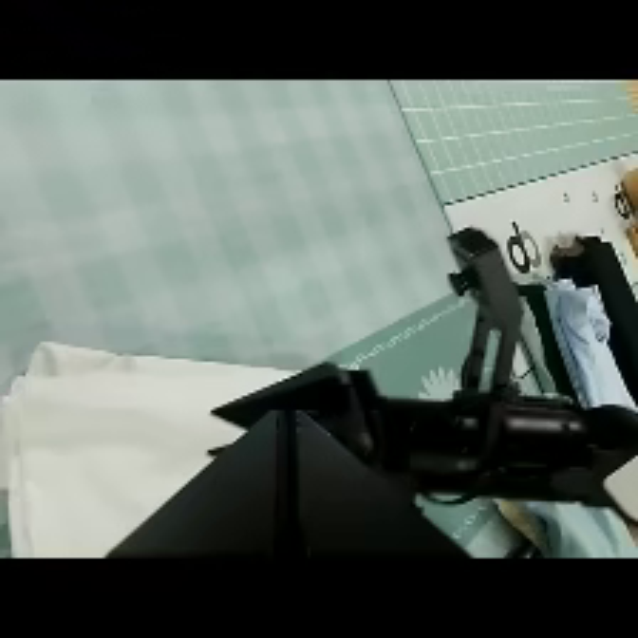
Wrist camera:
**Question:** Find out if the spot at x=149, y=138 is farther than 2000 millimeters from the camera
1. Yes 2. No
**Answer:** 2. No

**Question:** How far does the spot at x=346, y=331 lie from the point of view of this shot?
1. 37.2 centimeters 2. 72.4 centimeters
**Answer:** 2. 72.4 centimeters

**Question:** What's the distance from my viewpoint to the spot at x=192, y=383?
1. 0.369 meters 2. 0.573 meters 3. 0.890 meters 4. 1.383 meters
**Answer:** 2. 0.573 meters

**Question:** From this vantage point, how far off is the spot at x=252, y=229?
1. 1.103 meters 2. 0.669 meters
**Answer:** 2. 0.669 meters

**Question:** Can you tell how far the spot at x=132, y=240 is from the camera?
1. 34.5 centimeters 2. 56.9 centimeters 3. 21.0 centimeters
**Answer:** 2. 56.9 centimeters

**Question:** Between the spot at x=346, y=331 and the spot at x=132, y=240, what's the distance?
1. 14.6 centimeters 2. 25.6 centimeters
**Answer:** 2. 25.6 centimeters

